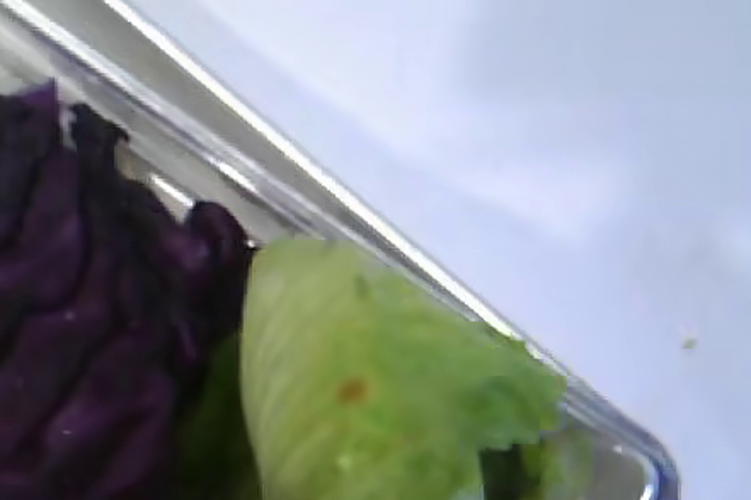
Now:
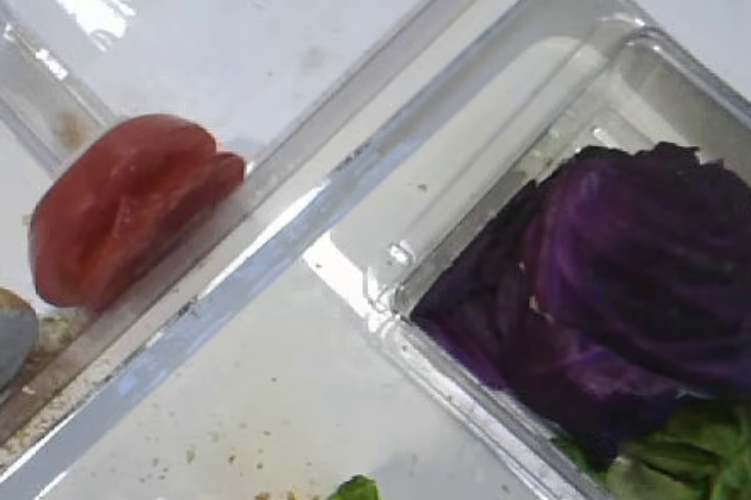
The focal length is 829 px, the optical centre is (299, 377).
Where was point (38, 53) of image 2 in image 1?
out of view
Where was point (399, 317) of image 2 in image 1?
out of view
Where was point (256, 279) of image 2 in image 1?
out of view
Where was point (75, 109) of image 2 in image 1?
out of view
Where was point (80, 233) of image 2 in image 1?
out of view
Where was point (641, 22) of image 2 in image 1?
out of view
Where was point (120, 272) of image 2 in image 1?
out of view
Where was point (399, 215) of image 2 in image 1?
out of view
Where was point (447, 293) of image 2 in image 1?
out of view
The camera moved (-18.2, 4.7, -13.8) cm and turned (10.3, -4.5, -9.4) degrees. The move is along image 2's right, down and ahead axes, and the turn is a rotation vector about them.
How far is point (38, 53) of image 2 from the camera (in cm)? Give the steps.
In image 1: out of view, so can't triangulate
Depth: about 36.5 cm
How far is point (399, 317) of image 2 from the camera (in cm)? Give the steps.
In image 1: out of view, so can't triangulate
Depth: about 33.9 cm
